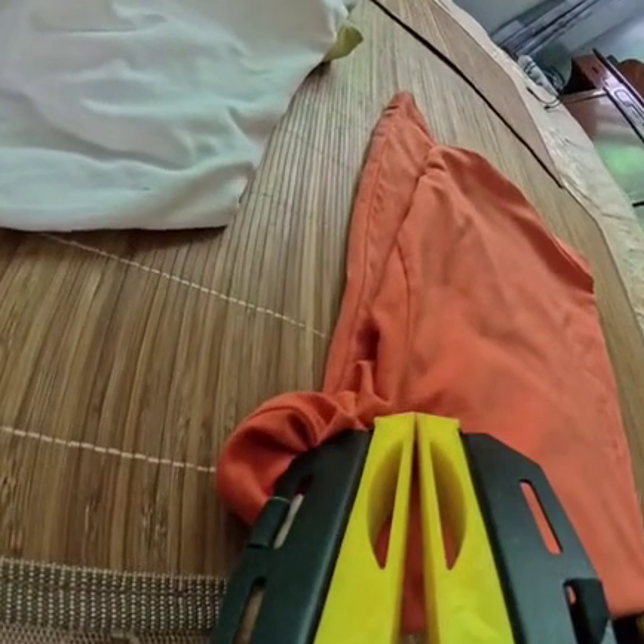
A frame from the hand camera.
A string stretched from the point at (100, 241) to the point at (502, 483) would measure 151 millimetres.
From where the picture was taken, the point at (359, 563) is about 71 millimetres away.
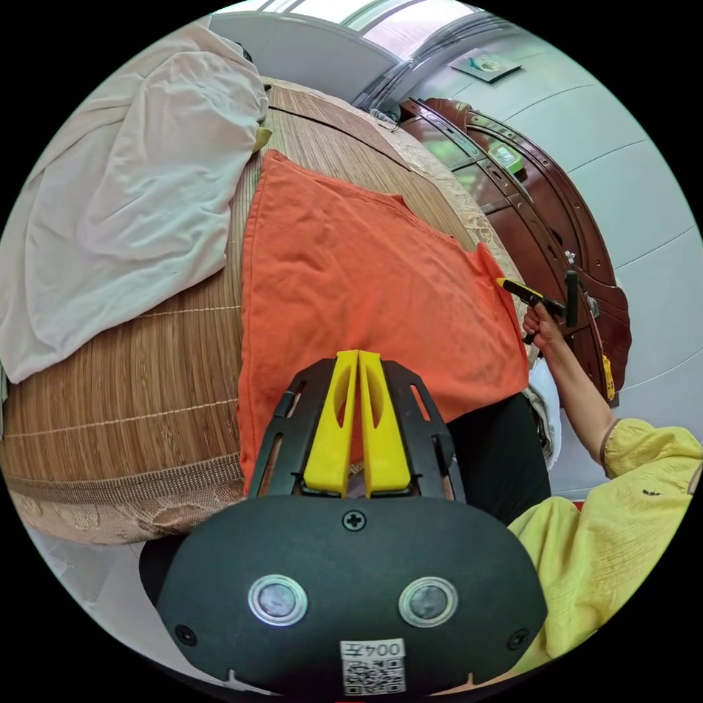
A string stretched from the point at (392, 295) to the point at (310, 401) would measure 174 millimetres.
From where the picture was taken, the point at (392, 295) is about 226 millimetres away.
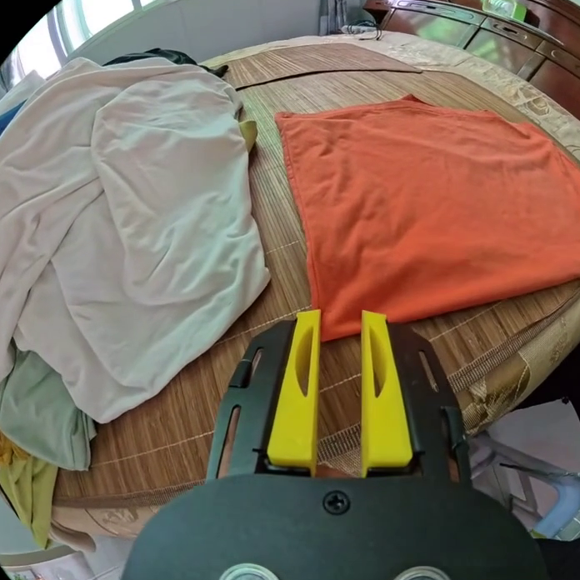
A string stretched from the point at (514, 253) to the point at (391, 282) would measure 137 millimetres.
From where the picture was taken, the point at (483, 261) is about 164 millimetres away.
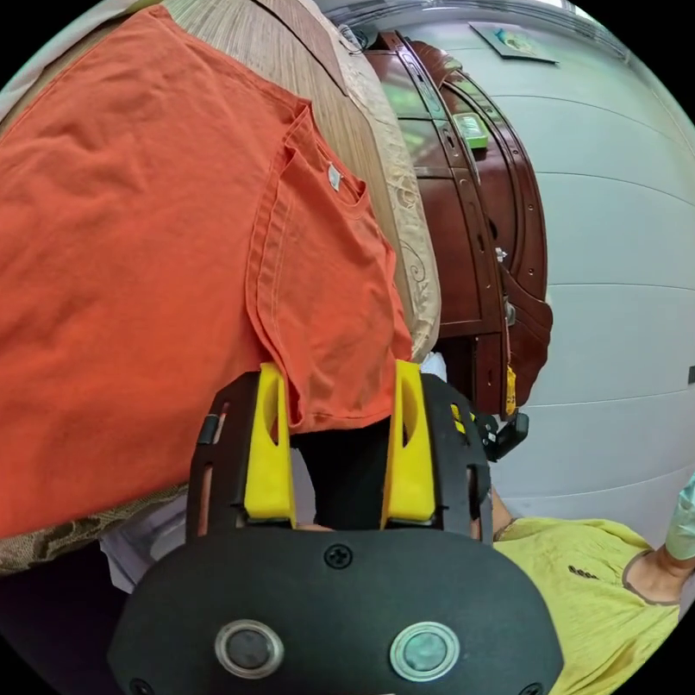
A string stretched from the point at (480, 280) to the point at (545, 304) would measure 356 millimetres.
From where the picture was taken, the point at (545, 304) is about 836 millimetres away.
